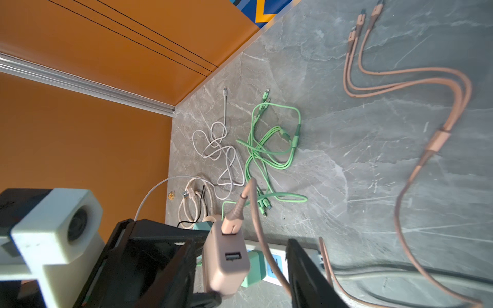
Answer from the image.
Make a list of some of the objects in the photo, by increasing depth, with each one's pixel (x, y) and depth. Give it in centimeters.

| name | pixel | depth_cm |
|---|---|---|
| green charger | [257, 272] | 28.8 |
| white power strip | [278, 251] | 29.1 |
| green charging cable | [262, 157] | 37.2 |
| white charging cable | [214, 150] | 53.0 |
| white charging cable | [189, 193] | 55.7 |

